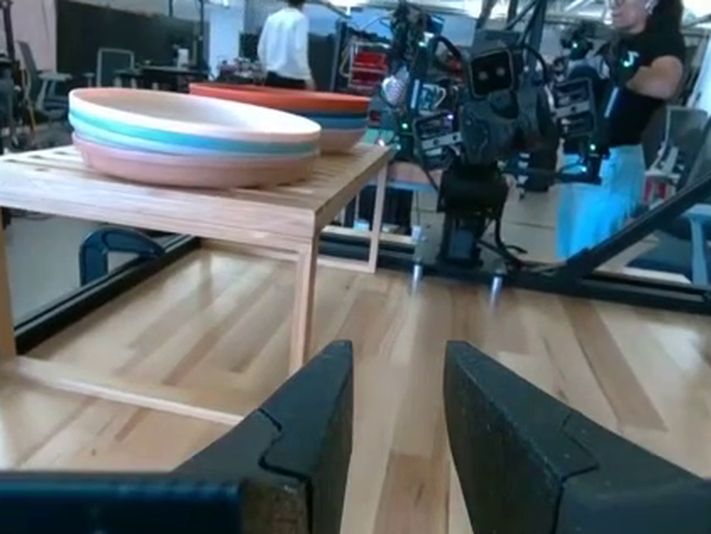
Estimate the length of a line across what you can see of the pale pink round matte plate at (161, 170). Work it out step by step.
Physical size: about 15.6 cm
Edge pixels: (81, 156), (306, 177)
Size in the image = sqrt((306 - 81)^2 + (177 - 156)^2) = 226 px
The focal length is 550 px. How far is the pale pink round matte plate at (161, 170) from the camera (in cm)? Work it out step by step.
Depth = focal length * physical size / size in the image = 550 * 15.6 / 226 = 38.0 cm
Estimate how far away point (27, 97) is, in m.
3.905
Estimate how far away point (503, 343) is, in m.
0.578
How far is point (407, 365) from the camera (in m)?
0.515
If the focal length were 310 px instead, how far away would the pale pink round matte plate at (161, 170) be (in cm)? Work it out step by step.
Depth = focal length * physical size / size in the image = 310 * 15.6 / 226 = 21.4 cm
